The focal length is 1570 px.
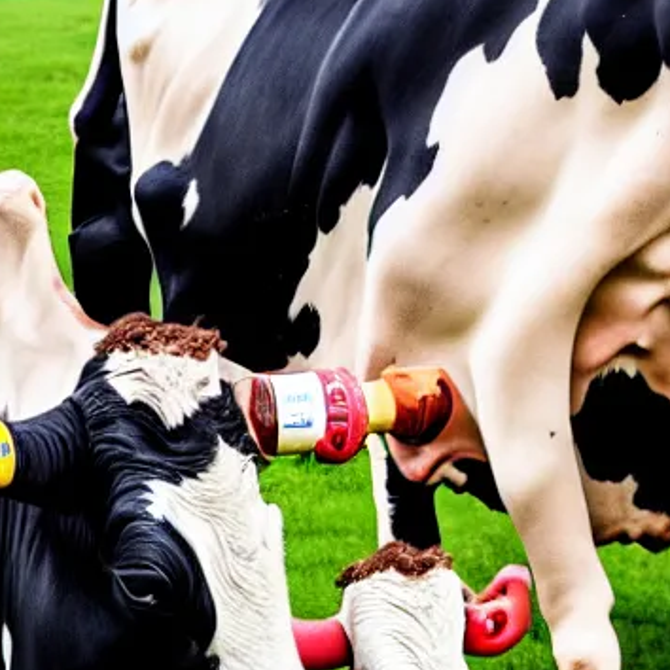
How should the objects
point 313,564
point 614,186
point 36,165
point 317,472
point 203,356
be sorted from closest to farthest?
point 203,356
point 614,186
point 313,564
point 317,472
point 36,165

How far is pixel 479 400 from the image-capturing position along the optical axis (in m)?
4.06

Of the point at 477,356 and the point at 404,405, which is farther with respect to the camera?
the point at 477,356

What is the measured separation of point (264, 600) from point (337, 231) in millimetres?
1958

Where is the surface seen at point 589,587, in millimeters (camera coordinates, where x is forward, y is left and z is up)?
(4213, -670, -669)

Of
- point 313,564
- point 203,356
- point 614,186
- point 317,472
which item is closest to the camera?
point 203,356

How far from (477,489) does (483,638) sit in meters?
1.38

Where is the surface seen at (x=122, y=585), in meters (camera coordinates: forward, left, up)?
(2.81, 0.39, -0.45)

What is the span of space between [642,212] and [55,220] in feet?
33.7

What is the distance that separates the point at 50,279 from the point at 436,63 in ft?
4.22

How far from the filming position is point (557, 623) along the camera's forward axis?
426 centimetres

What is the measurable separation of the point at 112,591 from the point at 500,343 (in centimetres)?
141

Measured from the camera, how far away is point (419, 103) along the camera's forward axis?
4.23 meters

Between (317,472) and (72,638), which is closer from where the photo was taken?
(72,638)

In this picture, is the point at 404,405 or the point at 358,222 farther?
the point at 358,222

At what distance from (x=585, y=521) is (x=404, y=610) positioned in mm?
1208

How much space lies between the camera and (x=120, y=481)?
2.84 meters

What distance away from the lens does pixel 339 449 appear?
2.99 metres

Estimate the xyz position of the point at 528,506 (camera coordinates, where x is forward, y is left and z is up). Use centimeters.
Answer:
(407, -49, -44)

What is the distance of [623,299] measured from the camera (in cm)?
394

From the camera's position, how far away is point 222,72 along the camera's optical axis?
5.27 meters

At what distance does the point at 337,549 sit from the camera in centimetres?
753

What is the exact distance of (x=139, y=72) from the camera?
18.6 feet
